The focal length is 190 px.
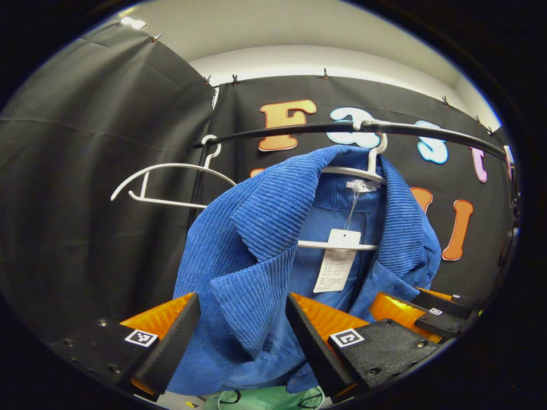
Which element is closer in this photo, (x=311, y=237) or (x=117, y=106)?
(x=311, y=237)

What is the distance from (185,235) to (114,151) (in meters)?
0.572

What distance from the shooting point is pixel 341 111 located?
0.674 m

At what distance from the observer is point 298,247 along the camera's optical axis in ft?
0.665

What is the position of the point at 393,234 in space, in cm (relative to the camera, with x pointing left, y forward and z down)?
(-13.9, 17.3, 3.7)

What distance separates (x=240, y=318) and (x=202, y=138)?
0.943 m

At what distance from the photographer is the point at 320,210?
0.208m

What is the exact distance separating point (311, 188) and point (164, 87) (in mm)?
848

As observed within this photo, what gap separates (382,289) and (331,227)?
0.368 feet

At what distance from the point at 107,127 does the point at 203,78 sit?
2.253ft

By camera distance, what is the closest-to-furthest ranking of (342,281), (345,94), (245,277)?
(245,277) < (342,281) < (345,94)

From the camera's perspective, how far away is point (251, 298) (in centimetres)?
12.0

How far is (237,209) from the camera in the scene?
146 mm

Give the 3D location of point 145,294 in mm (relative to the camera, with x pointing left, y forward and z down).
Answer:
(553, 566, 460)

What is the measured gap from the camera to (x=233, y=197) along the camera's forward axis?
15.8 cm

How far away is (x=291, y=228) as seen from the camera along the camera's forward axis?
13.2 centimetres

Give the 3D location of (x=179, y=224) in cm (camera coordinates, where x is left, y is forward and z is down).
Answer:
(44.6, 78.4, 10.8)

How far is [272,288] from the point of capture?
0.137 m

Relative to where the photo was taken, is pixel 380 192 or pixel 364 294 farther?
pixel 380 192

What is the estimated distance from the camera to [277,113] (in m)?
0.747

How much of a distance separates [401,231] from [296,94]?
85.3cm

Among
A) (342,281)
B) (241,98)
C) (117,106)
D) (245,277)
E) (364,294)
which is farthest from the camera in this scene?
(241,98)

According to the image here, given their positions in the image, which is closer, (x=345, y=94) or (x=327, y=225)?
(x=327, y=225)
